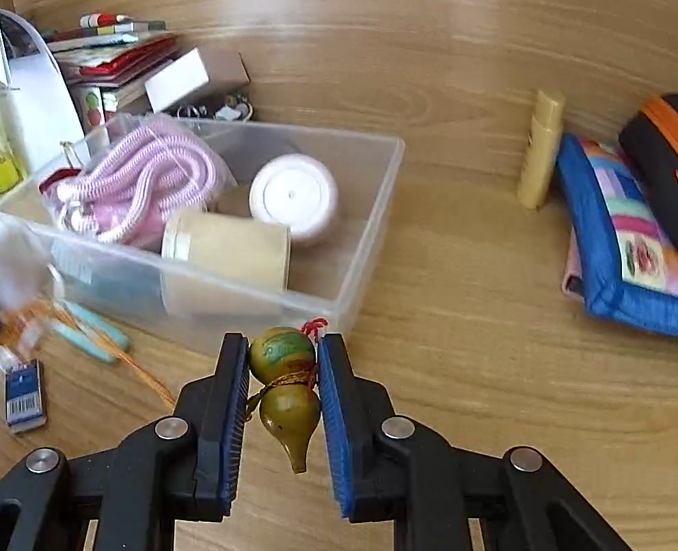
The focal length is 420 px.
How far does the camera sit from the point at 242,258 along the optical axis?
21.9 centimetres

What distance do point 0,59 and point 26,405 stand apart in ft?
0.888

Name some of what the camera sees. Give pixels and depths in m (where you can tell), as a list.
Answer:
- clear plastic bin (367, 226)
- small blue card (24, 394): 0.198 m
- orange cord (121, 350)
- yellowish tube (541, 148): 0.303 m
- blue pouch (632, 254): 0.212 m
- small green-brown gourd charm (285, 392): 0.108 m

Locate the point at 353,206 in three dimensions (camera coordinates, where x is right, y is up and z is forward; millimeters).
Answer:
(11, 53, 323)

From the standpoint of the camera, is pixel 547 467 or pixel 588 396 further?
pixel 588 396

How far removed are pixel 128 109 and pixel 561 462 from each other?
1.412 ft

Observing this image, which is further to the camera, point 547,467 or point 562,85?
point 562,85

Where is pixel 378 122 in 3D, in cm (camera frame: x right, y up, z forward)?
(4.1, 14.4, 38.4)

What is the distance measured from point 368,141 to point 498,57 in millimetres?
155

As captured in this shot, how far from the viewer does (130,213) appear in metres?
0.233

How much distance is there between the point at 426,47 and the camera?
32.6cm

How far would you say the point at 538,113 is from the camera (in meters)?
0.295

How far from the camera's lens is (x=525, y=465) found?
0.071m

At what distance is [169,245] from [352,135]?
5.91 inches

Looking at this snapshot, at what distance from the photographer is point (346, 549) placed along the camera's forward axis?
0.530 ft

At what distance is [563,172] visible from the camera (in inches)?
11.85

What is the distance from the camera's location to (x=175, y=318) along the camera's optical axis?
0.220 meters
